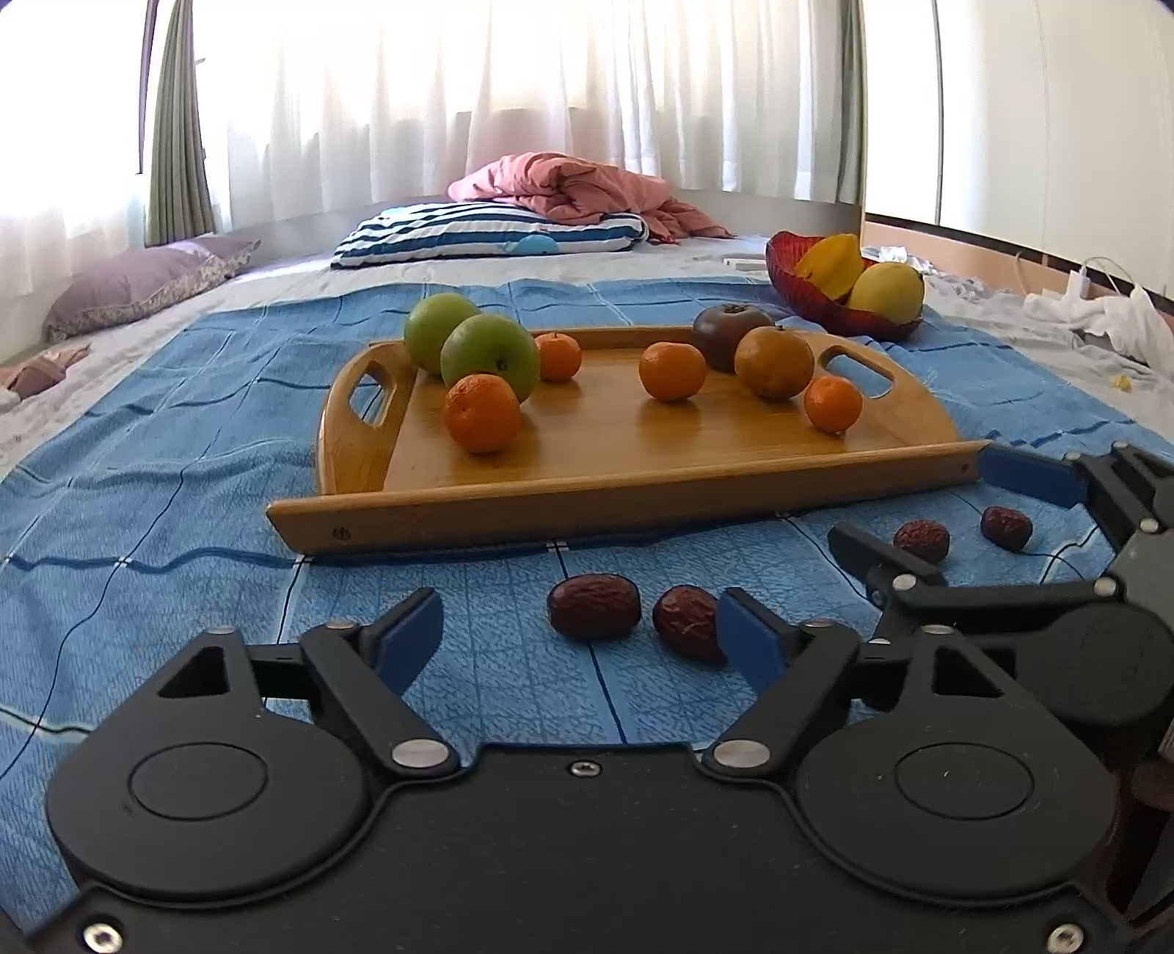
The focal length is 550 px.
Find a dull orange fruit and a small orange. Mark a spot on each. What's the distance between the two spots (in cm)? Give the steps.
Dull orange fruit: pixel (833, 402), depth ≈ 29.9 cm
Small orange: pixel (483, 412), depth ≈ 26.8 cm
Offset in the image plane ≈ 19.7 cm
Depth offset = 29.9 - 26.8 = 3.1 cm
Distance = √(offset in the image plane² + depth offset²) = √(19.7² + 3.1²) = 19.9 cm
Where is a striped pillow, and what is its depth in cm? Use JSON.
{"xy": [434, 230], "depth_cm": 110.7}
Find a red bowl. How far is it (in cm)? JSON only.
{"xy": [805, 299], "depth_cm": 57.6}
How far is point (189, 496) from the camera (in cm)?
25.1
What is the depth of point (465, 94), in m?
1.399
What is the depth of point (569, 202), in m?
1.146
